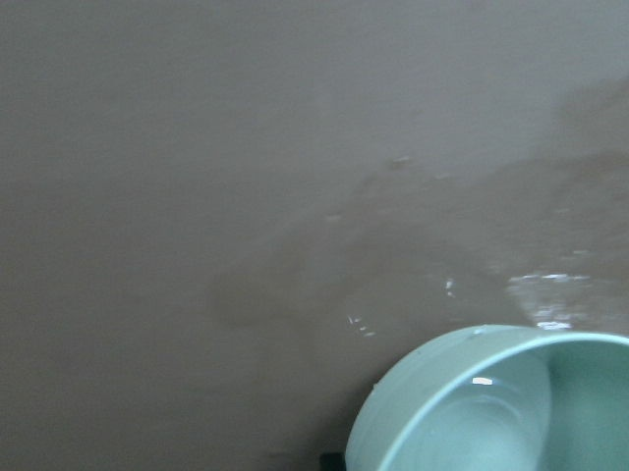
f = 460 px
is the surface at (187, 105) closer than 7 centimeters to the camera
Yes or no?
No.
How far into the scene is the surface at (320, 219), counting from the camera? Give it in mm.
Roughly 159 millimeters.
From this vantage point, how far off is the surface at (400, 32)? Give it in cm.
Roughly 15.6 centimeters.
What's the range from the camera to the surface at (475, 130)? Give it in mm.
Roughly 165 millimeters.
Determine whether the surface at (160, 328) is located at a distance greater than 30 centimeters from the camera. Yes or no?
No.
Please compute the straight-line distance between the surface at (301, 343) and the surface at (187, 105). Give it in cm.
Roughly 9.0 centimeters.
